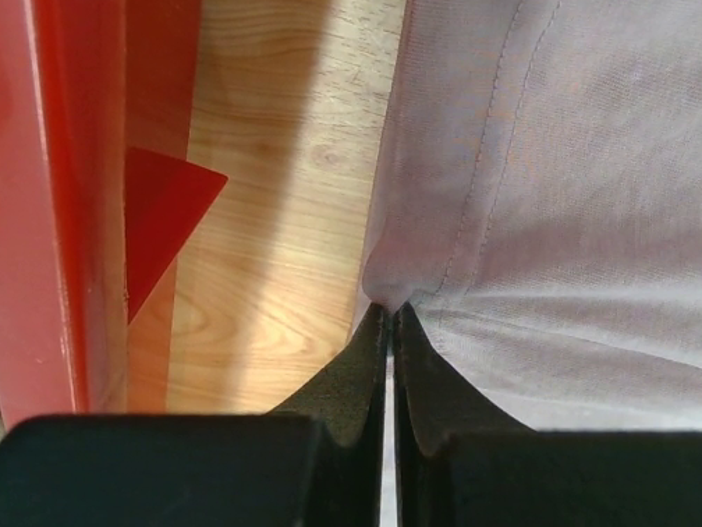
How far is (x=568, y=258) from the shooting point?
13.6 cm

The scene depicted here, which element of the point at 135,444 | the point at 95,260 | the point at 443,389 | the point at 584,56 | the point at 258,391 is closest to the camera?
the point at 135,444

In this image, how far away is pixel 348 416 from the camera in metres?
0.078

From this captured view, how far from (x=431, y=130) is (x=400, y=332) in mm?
48

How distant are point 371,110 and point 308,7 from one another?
2.6 centimetres

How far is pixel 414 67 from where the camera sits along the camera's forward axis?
0.118 meters

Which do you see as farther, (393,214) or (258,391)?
(258,391)

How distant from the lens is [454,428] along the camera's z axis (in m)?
0.072

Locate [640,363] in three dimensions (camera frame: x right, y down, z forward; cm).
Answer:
(8.8, 3.0, 15.9)

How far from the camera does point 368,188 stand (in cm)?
13.9

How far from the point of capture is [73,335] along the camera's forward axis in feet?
0.233

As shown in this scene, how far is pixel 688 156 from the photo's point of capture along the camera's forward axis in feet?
0.386

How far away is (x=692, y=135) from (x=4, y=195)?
128 mm

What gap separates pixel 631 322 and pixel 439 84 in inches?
3.44

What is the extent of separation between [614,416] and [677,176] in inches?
3.43

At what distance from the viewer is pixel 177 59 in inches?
4.50

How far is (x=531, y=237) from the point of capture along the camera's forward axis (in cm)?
13.6

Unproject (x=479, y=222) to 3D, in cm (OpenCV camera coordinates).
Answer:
(3.3, -1.1, 13.8)

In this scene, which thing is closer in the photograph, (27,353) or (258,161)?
(27,353)

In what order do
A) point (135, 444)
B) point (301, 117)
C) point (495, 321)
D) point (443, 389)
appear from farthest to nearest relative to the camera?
point (495, 321) → point (301, 117) → point (443, 389) → point (135, 444)

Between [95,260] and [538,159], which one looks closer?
[95,260]

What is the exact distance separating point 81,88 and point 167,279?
0.409 ft

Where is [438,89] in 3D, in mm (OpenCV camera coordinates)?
(20, -39, 120)
